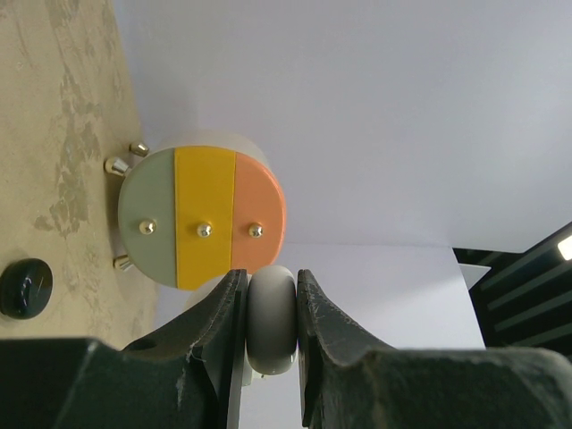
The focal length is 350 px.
> Guess how far point 538,268 is from the lens. [cm] Answer in JSON.
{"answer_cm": 209.5}
> please estimate depth for point 291,191
[cm] Answer in JSON.
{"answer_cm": 86.5}
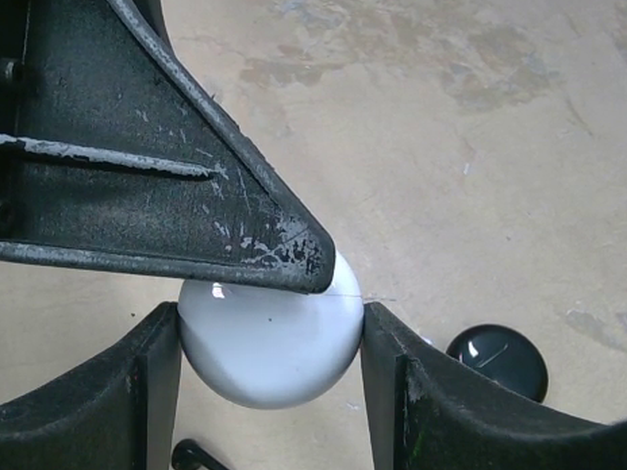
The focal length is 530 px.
> Guess how far point 73,434 is from the lens. [cm] Answer in JSON.
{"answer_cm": 6.5}
> please estimate depth for point 324,251
[cm] Answer in JSON.
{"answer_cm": 12.1}
